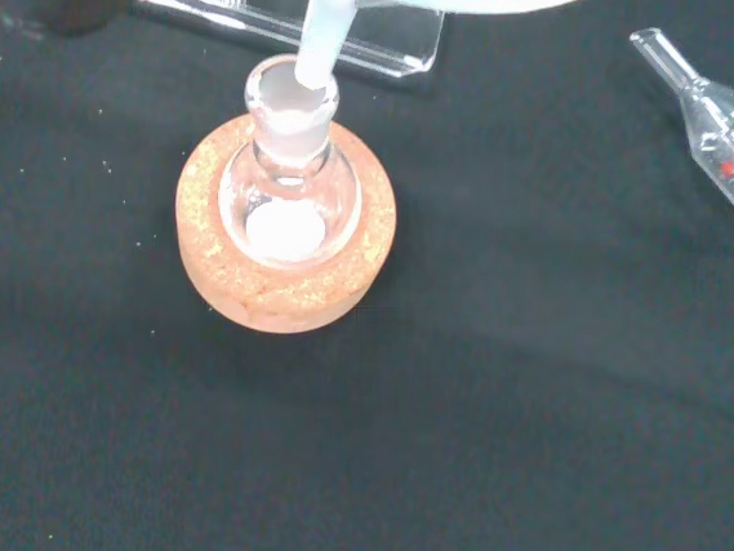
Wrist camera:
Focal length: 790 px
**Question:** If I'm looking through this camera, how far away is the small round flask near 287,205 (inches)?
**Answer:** 10.5 inches

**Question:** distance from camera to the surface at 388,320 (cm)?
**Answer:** 30.7 centimetres

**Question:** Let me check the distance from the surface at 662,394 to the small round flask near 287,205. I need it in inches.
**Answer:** 6.8 inches

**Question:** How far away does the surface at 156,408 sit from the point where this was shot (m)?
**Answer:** 0.278 metres

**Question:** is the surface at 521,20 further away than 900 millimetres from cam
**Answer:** No

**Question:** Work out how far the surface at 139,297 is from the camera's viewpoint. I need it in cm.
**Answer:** 28.9 centimetres

